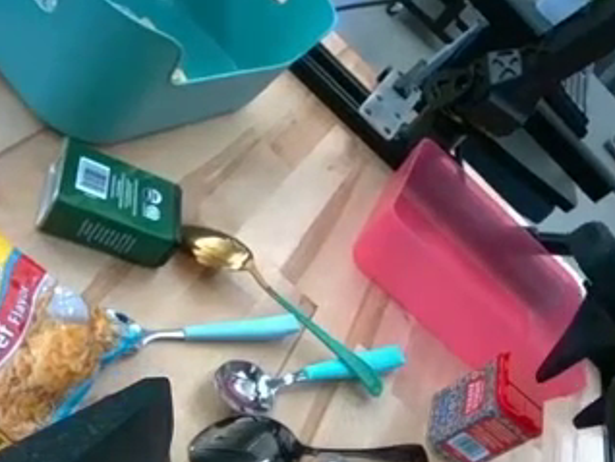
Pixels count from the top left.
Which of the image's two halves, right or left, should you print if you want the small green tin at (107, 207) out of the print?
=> right
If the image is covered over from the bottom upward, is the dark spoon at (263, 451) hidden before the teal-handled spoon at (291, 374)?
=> yes
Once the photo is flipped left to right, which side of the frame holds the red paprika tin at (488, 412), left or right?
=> left
